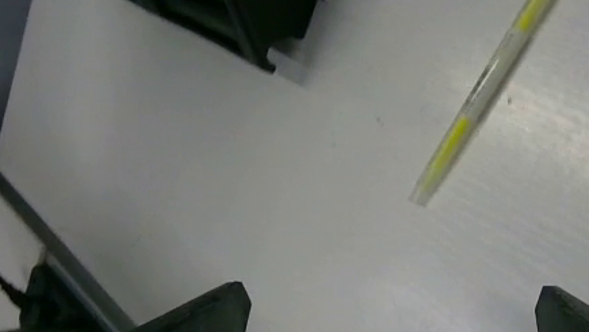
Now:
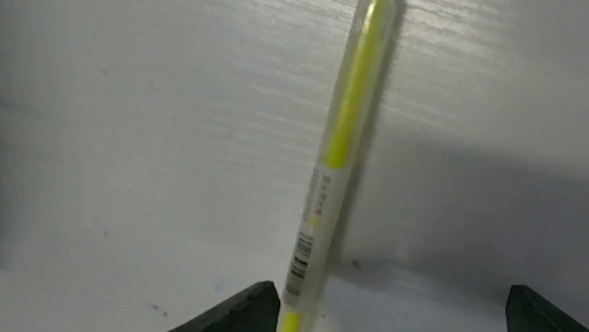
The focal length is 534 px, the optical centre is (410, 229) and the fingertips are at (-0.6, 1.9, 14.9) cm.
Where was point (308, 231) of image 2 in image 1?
[493, 62]
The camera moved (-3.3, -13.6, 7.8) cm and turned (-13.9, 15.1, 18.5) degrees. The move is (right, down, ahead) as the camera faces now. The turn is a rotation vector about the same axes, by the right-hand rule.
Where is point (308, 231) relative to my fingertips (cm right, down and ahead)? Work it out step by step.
Same point in image 1: (493, 62)
Lens distortion: small
With the camera's turn undone = (493, 62) rotated by (13.9, -15.1, -18.5) degrees = (267, -92)
Shift in y = -92 - 231 = -323 px
Pixels from centre = -92 - 229 = -321 px
Depth = (focal length · move down - pixels from centre · move ahead) / shift = (534 · (-13.6) - (-321) · 7.8) / (-323) = (-7262.4 - (-2503.8)) / (-323) = -4758.6 / (-323) = 14.7 cm
Right of the camera = (x - centre x) · depth / focal length = (308 - 410) · 14.7 / 534 = -2.8 cm
Down from the camera = (y - centre y) · depth / focal length = (231 - 229) · 14.7 / 534 = 0.1 cm
Offset = (right, down, depth) - fingertips = (-2.8, 0.1, 14.7) - (-0.6, 1.9, 14.9) = (-2.2, -1.8, -0.2) cm
Is that point where the fingertips would close? maybe
